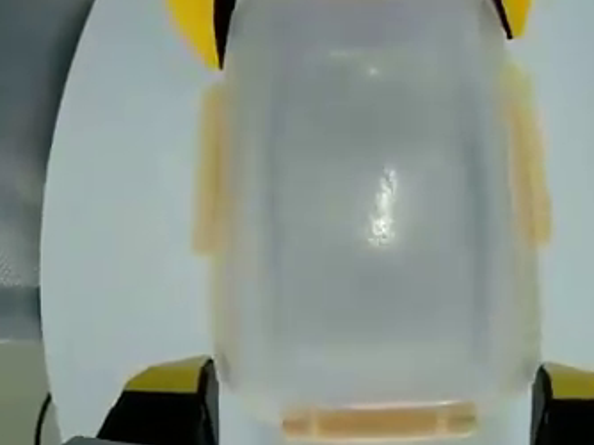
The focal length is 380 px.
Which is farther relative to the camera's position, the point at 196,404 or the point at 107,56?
the point at 107,56

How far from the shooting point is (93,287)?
0.22m

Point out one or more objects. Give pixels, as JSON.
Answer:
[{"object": "yellow latches", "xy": [381, 420]}]

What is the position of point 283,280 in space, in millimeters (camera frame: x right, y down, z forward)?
(-6, 25, 164)

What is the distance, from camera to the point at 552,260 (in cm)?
16.0

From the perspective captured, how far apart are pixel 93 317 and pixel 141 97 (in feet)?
0.48

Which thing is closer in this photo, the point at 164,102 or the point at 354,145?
the point at 354,145

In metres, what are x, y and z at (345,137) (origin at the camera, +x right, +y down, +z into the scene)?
(0.022, -0.039, 0.168)

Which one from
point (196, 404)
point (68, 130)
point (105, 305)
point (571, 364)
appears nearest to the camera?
point (196, 404)

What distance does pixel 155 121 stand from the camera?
0.22m

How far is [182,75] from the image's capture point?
0.23 metres

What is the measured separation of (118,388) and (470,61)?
27.8 centimetres

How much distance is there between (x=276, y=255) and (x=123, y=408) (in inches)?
3.96

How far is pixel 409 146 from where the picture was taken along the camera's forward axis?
6.36 inches

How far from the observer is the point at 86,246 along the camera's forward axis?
22.5cm

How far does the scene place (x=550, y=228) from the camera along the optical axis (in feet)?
0.53

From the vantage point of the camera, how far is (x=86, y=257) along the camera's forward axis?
0.22m

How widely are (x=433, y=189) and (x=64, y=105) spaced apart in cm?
27.8
